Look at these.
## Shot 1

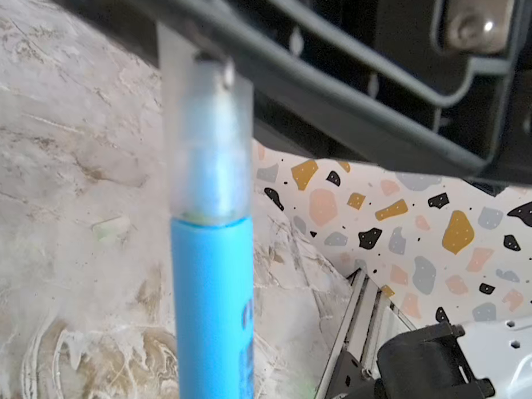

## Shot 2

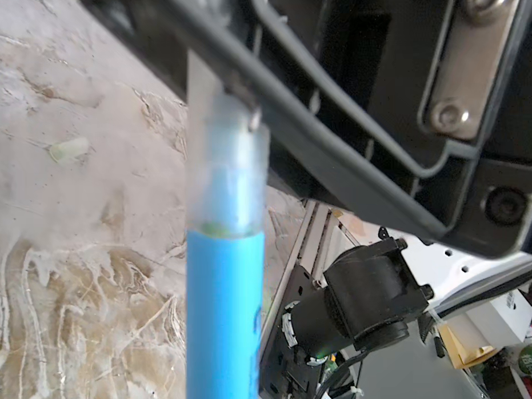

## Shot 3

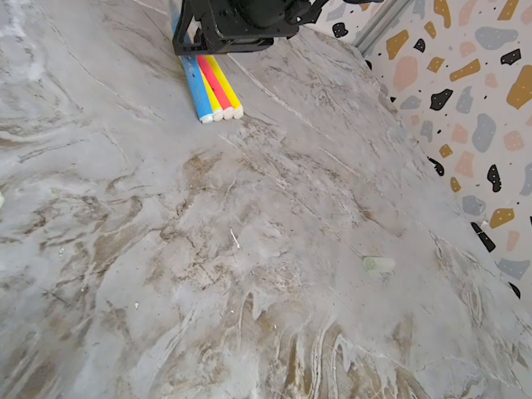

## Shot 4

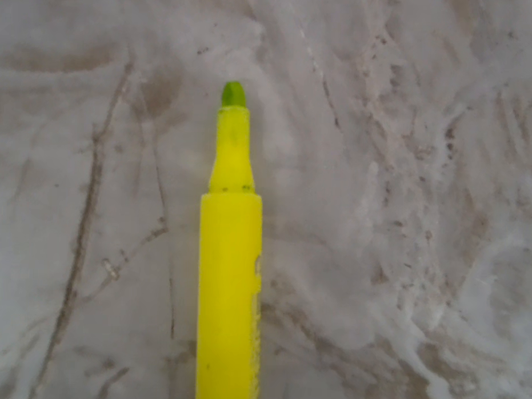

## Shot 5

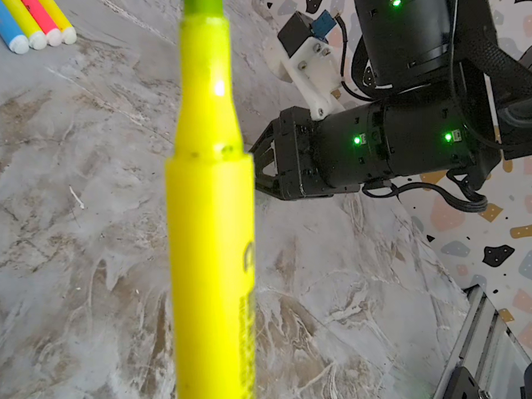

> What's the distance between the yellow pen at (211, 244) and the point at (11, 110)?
279 mm.
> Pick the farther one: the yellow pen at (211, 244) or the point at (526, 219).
The point at (526, 219).
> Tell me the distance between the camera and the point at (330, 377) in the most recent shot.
339 mm.
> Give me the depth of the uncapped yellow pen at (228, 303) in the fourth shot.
87 mm.
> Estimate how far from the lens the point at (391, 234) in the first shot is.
667 mm.
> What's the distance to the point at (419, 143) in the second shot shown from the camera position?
88 mm.
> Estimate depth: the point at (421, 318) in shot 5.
492 mm.
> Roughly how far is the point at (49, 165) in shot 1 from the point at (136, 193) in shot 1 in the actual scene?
96 mm.
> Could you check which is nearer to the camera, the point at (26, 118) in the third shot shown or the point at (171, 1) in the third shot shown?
The point at (26, 118) in the third shot shown.
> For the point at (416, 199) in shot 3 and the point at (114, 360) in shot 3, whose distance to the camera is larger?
The point at (416, 199) in shot 3.
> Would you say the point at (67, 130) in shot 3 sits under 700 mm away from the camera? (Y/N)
Y.
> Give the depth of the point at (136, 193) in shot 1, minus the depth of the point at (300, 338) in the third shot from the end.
115 mm.
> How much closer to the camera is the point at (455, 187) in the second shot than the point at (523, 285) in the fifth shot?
543 mm.
